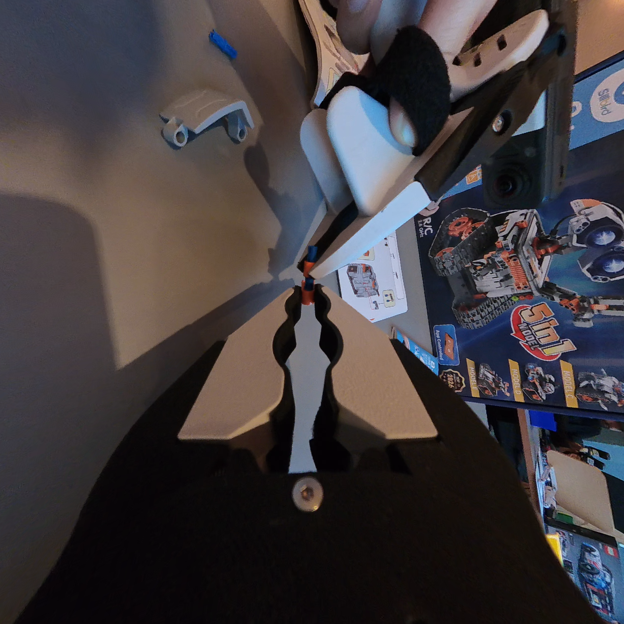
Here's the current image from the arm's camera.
the point at [520, 142] camera depth: 16 centimetres
distance camera to the point at [458, 21]: 9 centimetres
camera-to-point at [62, 202] distance: 9 centimetres
